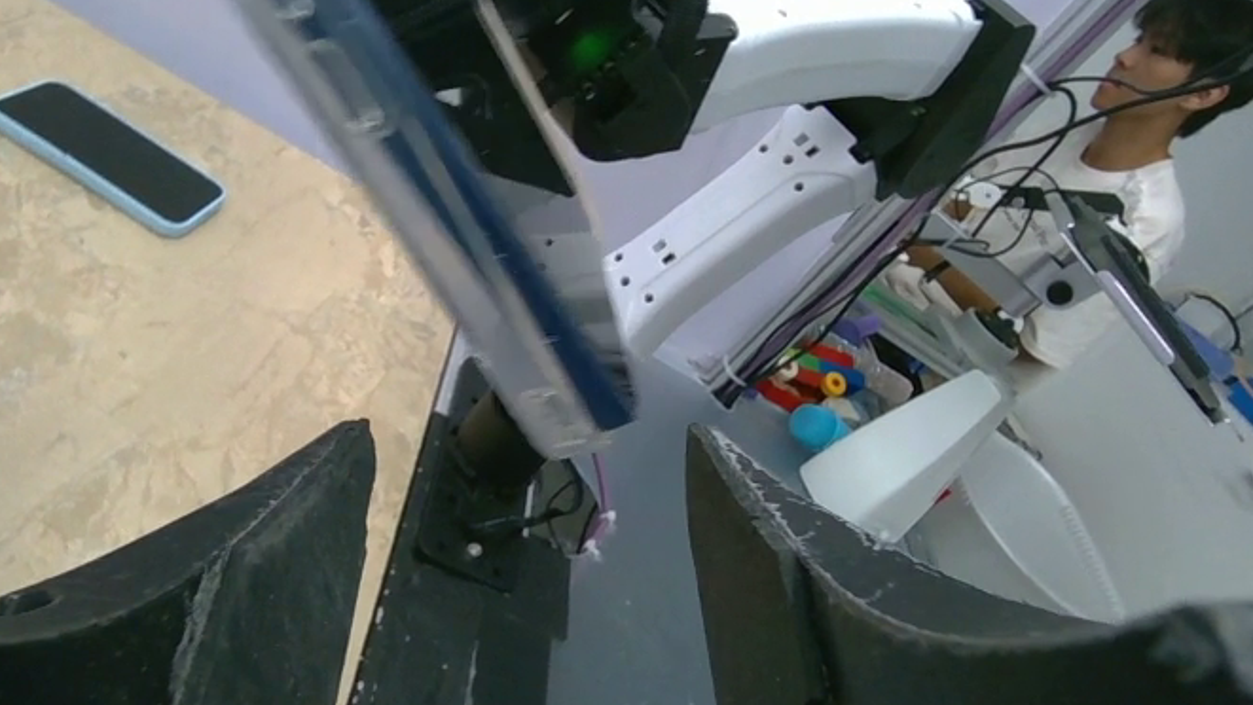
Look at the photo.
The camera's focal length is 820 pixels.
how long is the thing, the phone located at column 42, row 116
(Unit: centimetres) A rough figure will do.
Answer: 16 centimeters
